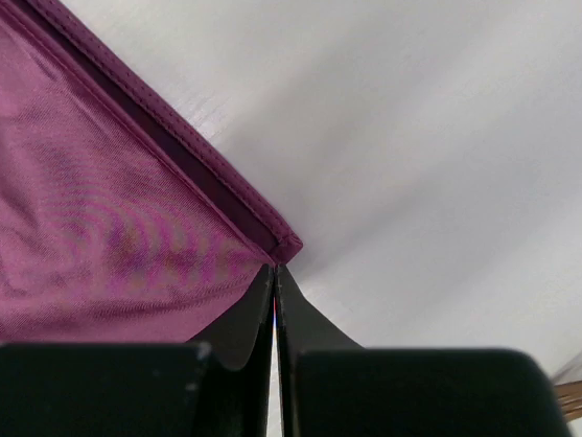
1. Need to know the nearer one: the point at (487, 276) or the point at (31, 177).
the point at (31, 177)
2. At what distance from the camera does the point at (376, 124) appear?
roughly 6 inches
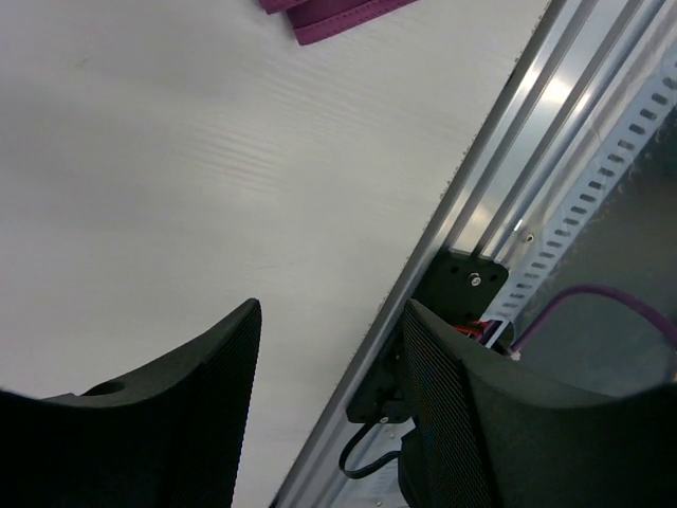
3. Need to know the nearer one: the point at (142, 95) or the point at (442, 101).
the point at (142, 95)
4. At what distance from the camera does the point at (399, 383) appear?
roughly 14 inches
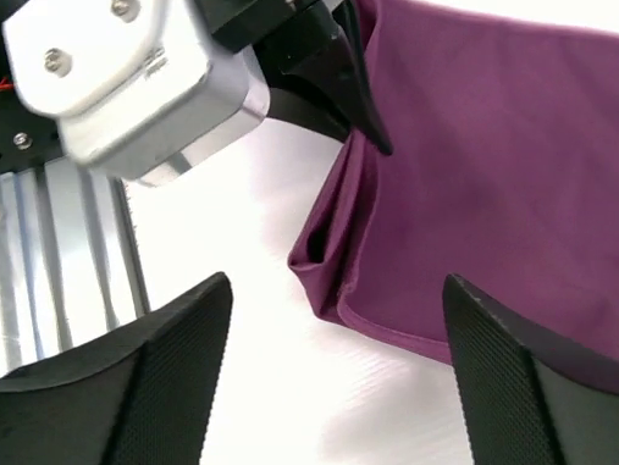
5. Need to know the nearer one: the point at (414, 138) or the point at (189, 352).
the point at (189, 352)
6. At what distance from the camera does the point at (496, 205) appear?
roughly 11 inches
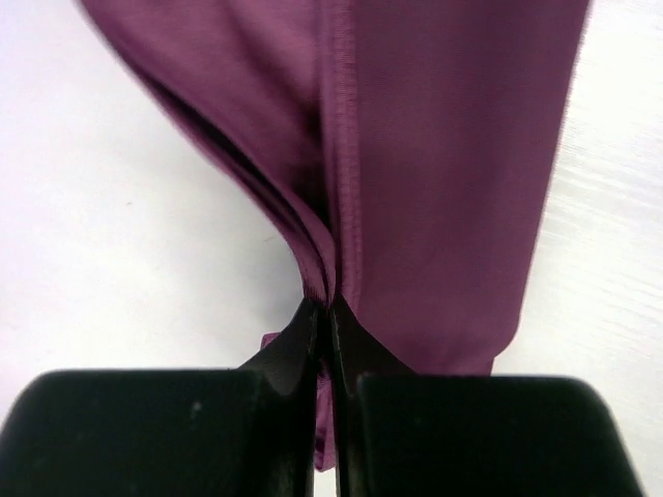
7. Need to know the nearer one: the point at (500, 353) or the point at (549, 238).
the point at (549, 238)
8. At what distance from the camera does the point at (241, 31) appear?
roughly 6 inches
